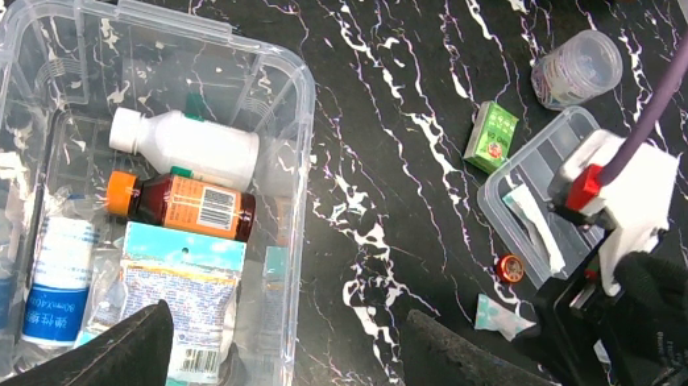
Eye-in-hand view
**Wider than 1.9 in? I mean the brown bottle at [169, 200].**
no

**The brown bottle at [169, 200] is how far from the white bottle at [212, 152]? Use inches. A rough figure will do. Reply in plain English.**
Just about 2 in.

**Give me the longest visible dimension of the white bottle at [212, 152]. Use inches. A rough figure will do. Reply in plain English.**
I'd say 4 in.

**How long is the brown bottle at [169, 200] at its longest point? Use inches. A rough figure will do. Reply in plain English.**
Looks like 4 in.

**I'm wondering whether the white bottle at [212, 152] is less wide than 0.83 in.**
no

